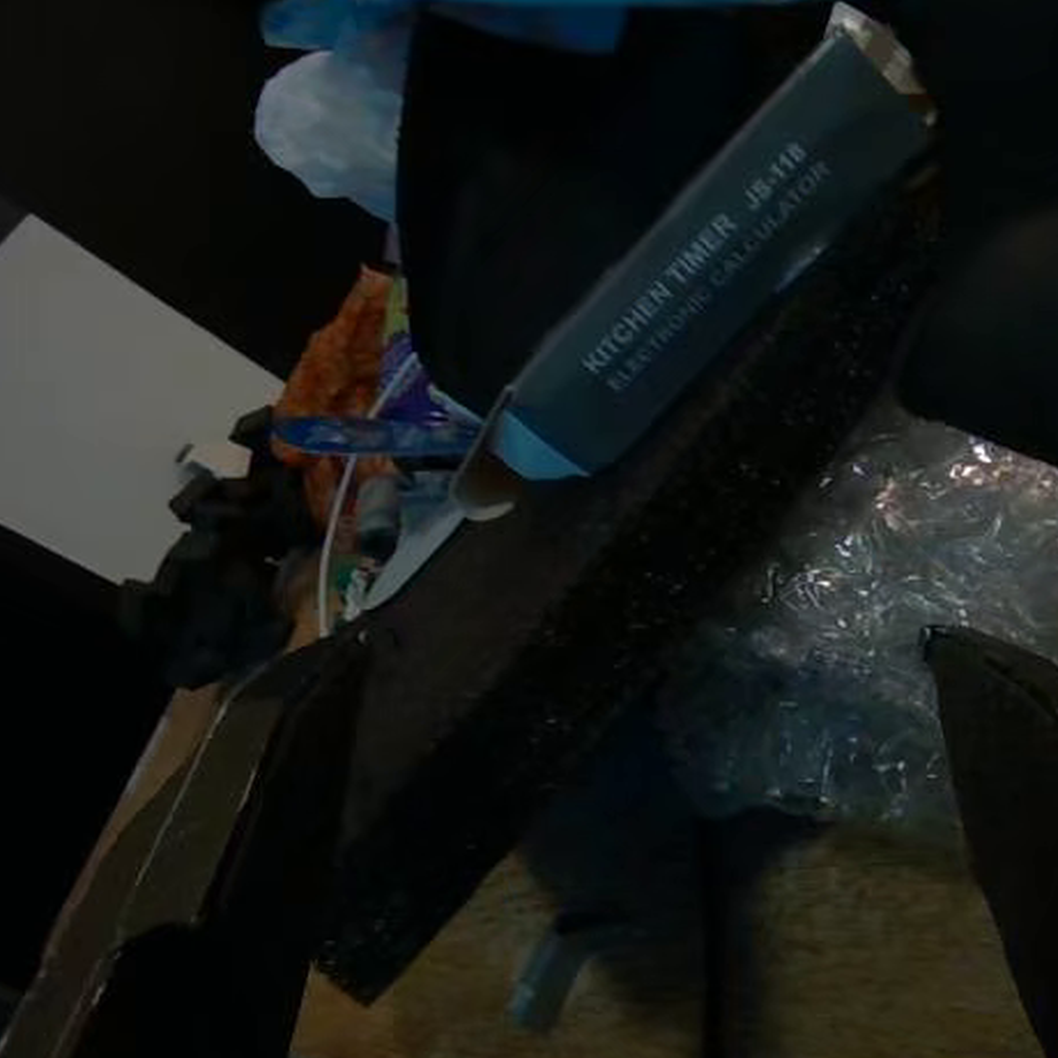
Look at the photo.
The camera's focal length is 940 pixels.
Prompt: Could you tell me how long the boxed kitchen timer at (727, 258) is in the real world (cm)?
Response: 9.4

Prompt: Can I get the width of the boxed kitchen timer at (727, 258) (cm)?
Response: 2.1

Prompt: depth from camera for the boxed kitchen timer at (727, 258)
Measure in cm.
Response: 15.3

